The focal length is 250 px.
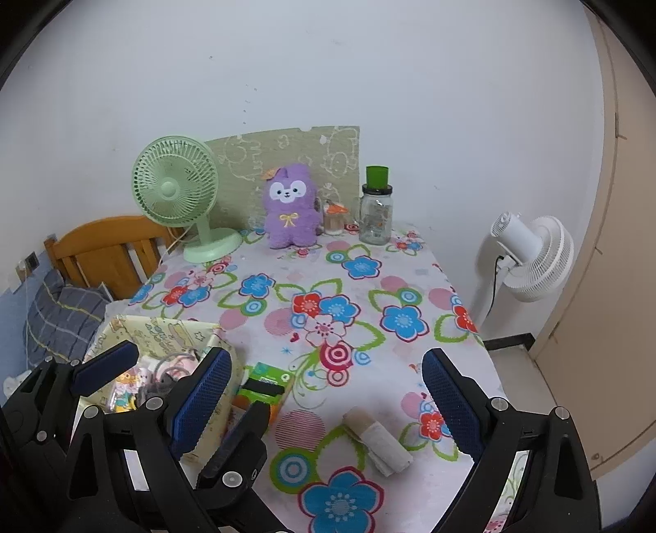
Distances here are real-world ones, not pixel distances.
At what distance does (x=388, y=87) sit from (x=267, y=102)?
324mm

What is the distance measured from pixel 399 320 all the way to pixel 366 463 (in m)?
0.239

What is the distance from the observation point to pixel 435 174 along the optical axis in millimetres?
644

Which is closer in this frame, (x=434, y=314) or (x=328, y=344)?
(x=328, y=344)

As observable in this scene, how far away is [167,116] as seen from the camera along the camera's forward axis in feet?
1.703

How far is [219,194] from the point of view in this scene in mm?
682

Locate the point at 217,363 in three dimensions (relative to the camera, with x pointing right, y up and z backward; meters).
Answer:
(-0.047, -0.036, -0.099)

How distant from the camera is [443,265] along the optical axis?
2.692 ft

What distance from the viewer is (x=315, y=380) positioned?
32.1 cm

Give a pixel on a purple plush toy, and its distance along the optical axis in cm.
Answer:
[291,213], 59.1 cm

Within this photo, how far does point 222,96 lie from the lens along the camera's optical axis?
1.672 feet

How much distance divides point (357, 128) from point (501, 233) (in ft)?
1.618

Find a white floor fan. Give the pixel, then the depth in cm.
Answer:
(529, 254), 56.1 cm

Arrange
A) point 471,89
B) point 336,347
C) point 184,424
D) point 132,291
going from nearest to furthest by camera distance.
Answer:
point 184,424
point 336,347
point 471,89
point 132,291

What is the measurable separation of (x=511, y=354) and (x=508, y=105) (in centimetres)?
125.9

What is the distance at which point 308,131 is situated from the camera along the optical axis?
587 millimetres

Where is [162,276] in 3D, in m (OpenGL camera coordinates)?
(-0.420, 0.010, -0.552)

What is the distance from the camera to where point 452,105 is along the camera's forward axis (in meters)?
0.515

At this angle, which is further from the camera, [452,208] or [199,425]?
[452,208]
